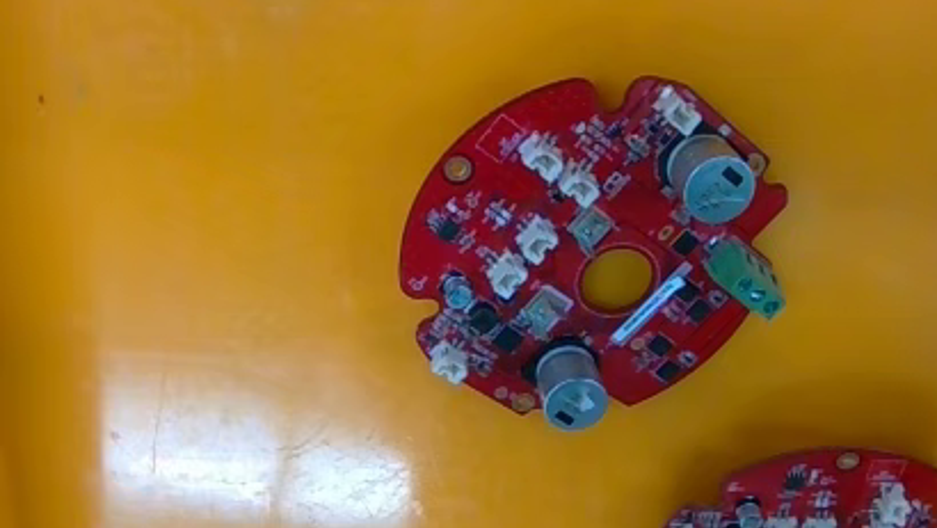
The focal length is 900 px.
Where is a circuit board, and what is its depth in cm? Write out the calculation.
Location: (503, 236)
Edge pixels: (403, 245), (750, 245)
Span in pixels = 750 - 403 = 347 px
Real span ~ 8.4 cm
Distance = focal length * real span / span in pixels = 900 * 8.4 / 347 = 21.8 cm
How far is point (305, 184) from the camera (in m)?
0.217
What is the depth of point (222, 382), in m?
0.239
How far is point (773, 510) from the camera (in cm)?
24.6
